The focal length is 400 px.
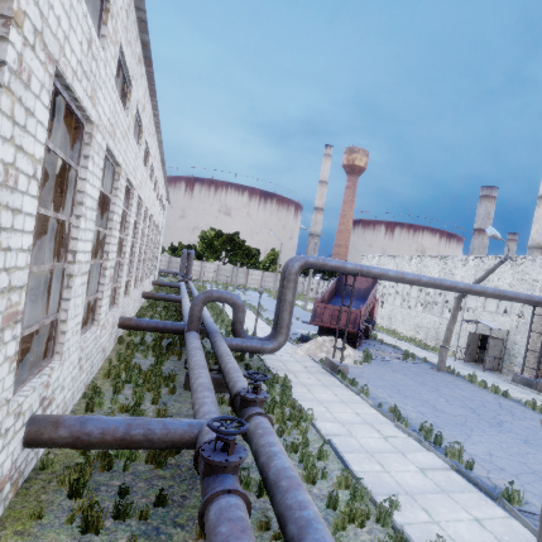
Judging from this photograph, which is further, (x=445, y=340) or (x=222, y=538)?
(x=445, y=340)

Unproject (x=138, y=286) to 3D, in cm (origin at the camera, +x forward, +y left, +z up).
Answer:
(2731, 839, -109)

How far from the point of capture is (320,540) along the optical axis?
477 centimetres

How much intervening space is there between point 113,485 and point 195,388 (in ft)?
9.95

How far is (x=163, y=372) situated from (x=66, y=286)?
7.28 m

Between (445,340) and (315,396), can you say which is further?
(445,340)

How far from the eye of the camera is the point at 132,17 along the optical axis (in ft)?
39.2

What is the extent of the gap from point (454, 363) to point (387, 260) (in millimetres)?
17715

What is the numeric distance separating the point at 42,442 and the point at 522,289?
26.8 m

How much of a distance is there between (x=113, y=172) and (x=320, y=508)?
11.3 metres

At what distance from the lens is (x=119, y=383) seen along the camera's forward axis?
13.1 m

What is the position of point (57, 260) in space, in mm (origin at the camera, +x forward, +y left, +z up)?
(9764, 4736, 182)

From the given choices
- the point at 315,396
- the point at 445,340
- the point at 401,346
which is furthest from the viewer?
the point at 401,346

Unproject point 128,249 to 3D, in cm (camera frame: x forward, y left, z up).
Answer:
(1878, 616, 87)

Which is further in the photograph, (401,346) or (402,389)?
(401,346)

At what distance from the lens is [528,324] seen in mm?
23725

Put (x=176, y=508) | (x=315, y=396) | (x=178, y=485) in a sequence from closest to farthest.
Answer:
1. (x=176, y=508)
2. (x=178, y=485)
3. (x=315, y=396)

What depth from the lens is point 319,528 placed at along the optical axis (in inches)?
196

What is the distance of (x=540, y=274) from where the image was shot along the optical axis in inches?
928

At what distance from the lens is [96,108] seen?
9303mm

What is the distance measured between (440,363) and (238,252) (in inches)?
2263

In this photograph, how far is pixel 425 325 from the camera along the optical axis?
34230mm

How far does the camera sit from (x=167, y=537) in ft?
21.2
